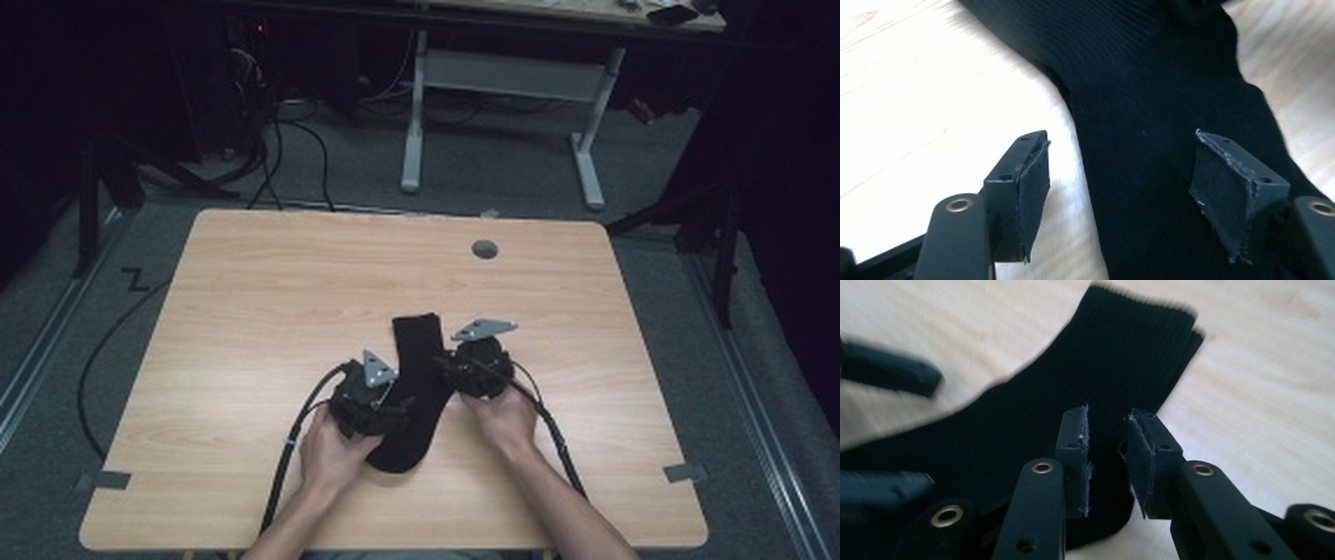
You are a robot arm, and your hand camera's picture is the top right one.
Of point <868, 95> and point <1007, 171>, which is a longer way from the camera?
point <868, 95>
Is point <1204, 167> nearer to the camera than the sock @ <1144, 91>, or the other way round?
point <1204, 167>
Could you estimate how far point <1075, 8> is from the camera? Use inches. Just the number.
5.8
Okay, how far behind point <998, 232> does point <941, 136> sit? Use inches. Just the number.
2.2
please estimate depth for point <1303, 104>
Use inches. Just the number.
5.2
